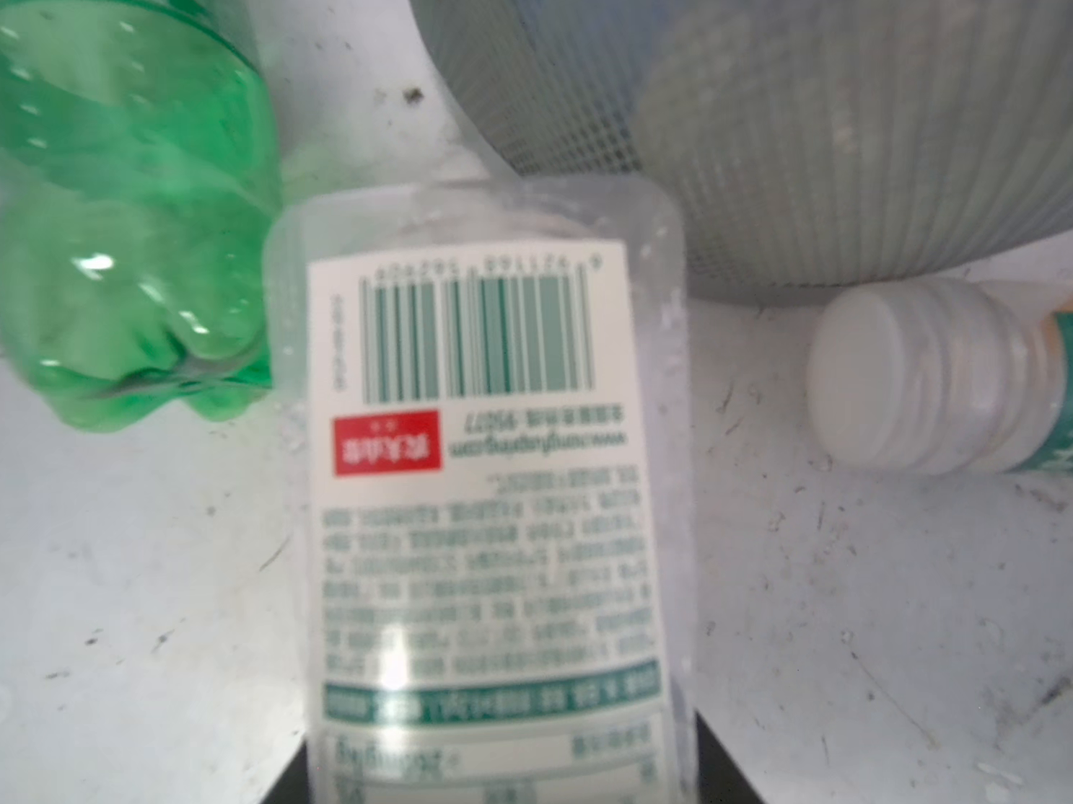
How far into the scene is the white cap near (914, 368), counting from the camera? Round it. 10 centimeters
